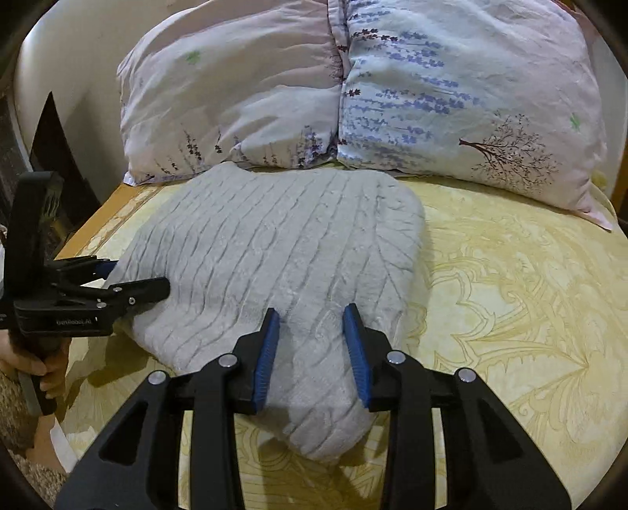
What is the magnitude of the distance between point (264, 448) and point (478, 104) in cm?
34.4

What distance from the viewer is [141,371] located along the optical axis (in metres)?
0.139

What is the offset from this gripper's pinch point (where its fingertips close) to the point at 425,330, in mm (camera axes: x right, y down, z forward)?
(72, 12, 9)

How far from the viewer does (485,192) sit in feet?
0.770

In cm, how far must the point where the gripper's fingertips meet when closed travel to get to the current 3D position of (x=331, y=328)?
2.0

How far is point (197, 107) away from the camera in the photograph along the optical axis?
28.6cm

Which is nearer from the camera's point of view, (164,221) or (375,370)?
(375,370)

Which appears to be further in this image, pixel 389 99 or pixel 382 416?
pixel 389 99

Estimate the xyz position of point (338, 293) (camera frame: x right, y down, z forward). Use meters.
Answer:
(0.013, 0.019, 0.121)

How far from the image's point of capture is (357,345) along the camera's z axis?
0.288 feet

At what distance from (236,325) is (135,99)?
0.457 metres

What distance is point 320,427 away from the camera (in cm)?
8.4

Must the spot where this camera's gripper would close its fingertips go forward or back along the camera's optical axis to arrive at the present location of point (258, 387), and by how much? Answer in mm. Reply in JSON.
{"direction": "back", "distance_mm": 60}

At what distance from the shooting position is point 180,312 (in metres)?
0.141

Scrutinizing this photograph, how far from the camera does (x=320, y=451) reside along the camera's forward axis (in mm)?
79

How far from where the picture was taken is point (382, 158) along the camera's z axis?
0.861 ft

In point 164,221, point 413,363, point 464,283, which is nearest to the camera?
point 413,363

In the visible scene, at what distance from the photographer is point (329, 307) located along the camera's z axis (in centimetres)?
11.8

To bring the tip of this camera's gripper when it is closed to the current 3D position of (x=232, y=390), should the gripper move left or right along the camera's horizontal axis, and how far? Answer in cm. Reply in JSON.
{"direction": "left", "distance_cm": 2.7}

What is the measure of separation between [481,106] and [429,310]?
221mm

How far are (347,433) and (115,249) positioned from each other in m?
0.377

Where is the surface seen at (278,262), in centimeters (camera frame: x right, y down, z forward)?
(-2.0, 0.4, 13.9)

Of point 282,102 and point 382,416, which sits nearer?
point 382,416

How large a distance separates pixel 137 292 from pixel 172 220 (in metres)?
0.072

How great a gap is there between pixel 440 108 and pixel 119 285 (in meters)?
0.337

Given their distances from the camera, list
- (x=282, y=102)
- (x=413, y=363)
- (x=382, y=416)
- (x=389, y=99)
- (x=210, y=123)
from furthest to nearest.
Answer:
(x=210, y=123) > (x=282, y=102) > (x=389, y=99) > (x=382, y=416) > (x=413, y=363)

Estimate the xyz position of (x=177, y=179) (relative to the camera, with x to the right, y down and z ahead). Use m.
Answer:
(-0.272, -0.152, 0.412)
